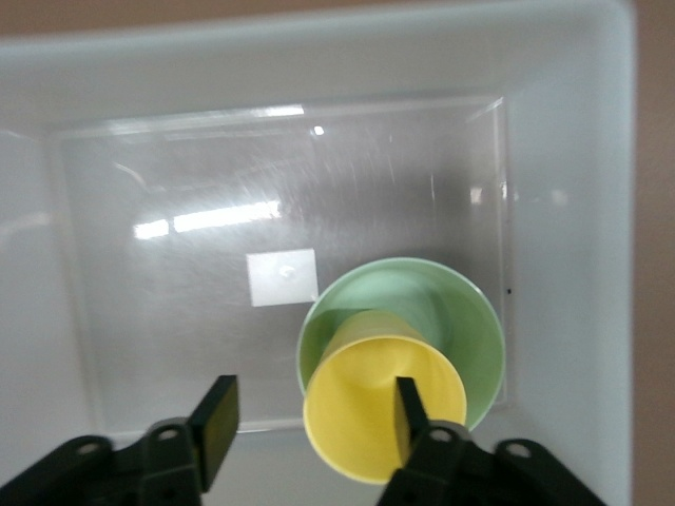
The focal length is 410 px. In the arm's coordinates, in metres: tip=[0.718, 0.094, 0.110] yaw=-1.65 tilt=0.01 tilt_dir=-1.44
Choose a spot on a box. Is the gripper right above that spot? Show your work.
Box: pixel (548, 63)
Going straight down, the gripper lands at: (318, 381)
Error right in the image ≈ 0.120 m
Error up in the image ≈ 0.154 m
Image right, in the arm's axes = (cos(yaw), sin(yaw)) = (cos(-1.65), sin(-1.65)) = (-0.079, -0.997)
Image up, in the arm's axes = (-sin(yaw), cos(yaw)) = (0.997, -0.079)
Move = error right · image right + error up · image up = 0.120 · (-0.079, -0.997) + 0.154 · (0.997, -0.079) = (0.144, -0.132) m
Target = tip + move = (0.718, 0.094) + (0.144, -0.132) = (0.862, -0.038) m
Distance to move = √(0.144² + (-0.132)²) = 0.195 m
Lined up (within 0.02 m)? 0.195 ≥ 0.02, so no
